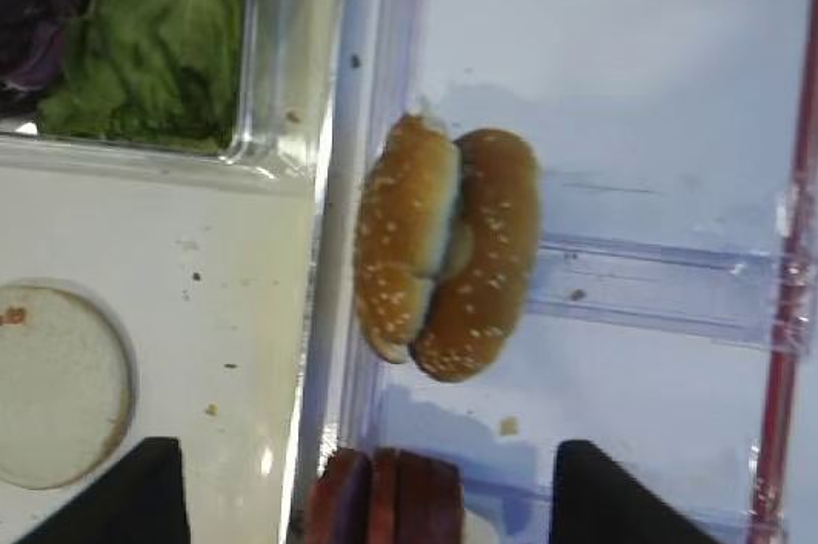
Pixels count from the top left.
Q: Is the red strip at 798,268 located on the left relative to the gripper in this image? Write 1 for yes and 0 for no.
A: 0
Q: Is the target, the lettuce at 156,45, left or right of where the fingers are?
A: Left.
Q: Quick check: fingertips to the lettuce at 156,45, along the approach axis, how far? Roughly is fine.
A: 22 centimetres.
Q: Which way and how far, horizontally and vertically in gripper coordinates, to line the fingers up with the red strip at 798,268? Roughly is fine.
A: Right: 17 centimetres; down: 3 centimetres.
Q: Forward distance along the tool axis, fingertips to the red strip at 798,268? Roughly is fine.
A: 18 centimetres.
